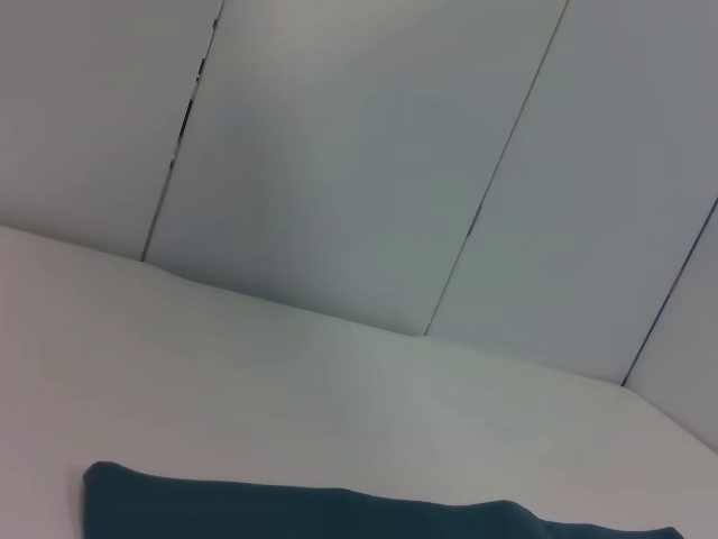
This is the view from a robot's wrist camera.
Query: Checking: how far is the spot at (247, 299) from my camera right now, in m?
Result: 0.820 m, roughly.
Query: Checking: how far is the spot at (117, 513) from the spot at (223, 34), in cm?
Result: Around 54.1 cm, point to point.
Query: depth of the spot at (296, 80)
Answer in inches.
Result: Roughly 31.3 in.
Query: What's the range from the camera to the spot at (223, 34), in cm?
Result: 75.4 cm from the camera.
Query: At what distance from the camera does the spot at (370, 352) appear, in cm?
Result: 80.6 cm.
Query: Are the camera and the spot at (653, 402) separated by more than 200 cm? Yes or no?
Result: No.
